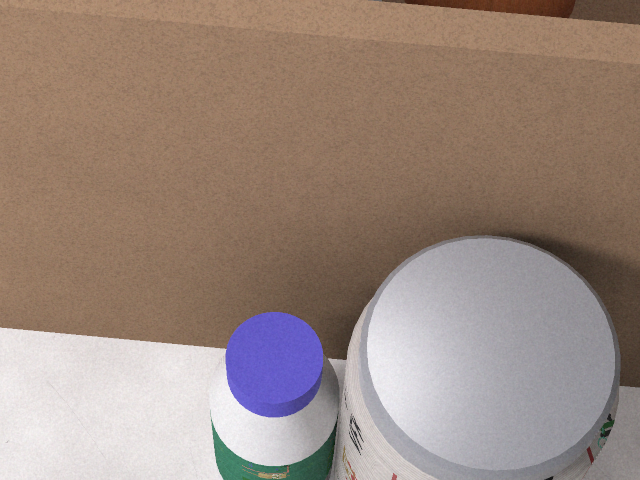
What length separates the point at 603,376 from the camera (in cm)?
44.4

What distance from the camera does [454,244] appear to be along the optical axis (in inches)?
18.15

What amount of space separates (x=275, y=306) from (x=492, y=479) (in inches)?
5.31

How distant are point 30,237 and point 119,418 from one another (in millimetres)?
94

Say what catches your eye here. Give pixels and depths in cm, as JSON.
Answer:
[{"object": "jar", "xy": [479, 369], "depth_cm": 44.4}]

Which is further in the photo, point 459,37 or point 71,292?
point 71,292

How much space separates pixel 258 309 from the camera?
54.6 centimetres

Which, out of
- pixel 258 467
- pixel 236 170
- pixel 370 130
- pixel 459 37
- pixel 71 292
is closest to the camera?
pixel 459 37

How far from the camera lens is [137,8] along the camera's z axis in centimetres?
38.6

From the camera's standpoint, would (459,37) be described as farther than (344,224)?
No

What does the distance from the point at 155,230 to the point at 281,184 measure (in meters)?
0.06

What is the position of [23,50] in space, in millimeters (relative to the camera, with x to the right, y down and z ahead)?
(-78, -50, 403)

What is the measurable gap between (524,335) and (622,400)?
144 millimetres

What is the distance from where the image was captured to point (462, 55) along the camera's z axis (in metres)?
0.39

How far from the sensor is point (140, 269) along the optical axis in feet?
1.72

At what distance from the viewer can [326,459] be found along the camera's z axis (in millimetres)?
524

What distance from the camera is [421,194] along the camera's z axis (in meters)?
0.46

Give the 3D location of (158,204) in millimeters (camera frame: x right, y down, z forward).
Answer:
(-50, -11, 478)
